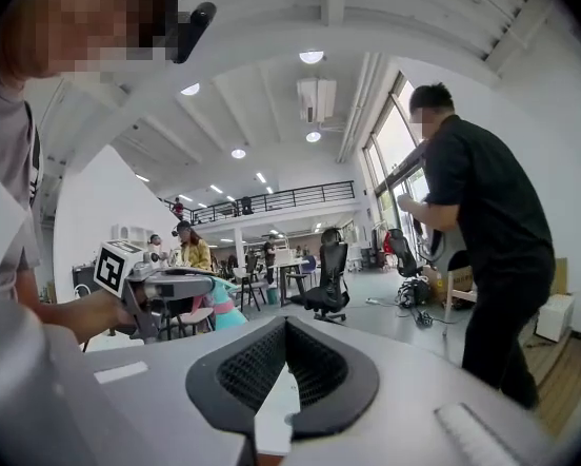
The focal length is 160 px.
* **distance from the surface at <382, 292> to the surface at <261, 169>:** 6.77 m
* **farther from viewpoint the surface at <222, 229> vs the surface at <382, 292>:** the surface at <222, 229>
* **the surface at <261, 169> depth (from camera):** 7.09 m
